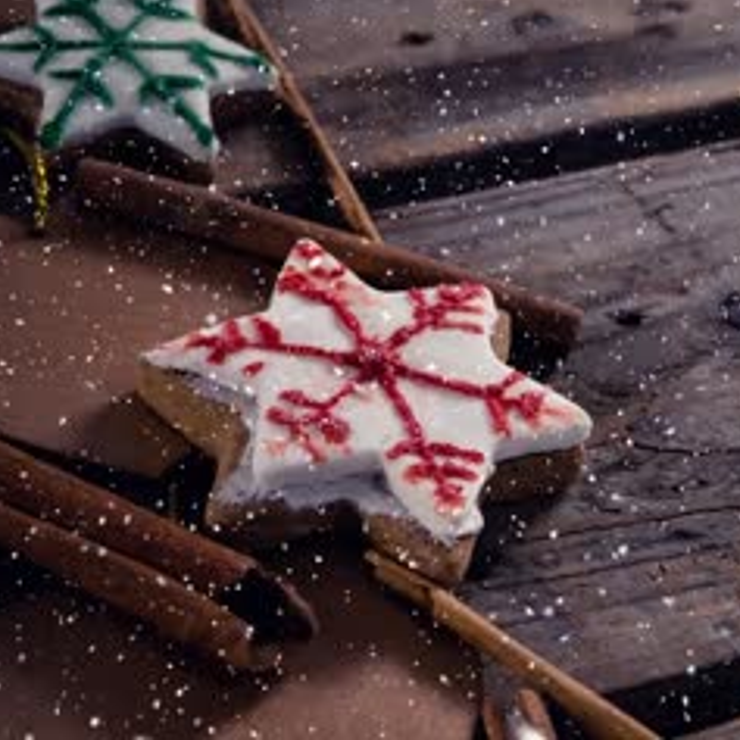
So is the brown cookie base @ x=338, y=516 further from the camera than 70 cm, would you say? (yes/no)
no

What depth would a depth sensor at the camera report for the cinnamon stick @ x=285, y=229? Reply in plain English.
The cinnamon stick @ x=285, y=229 has a depth from the camera of 47.0 cm.

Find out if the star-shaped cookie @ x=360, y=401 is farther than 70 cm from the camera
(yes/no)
no

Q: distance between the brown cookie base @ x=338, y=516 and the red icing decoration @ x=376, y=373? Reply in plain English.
The actual distance between the brown cookie base @ x=338, y=516 and the red icing decoration @ x=376, y=373 is close to 2.1 cm.

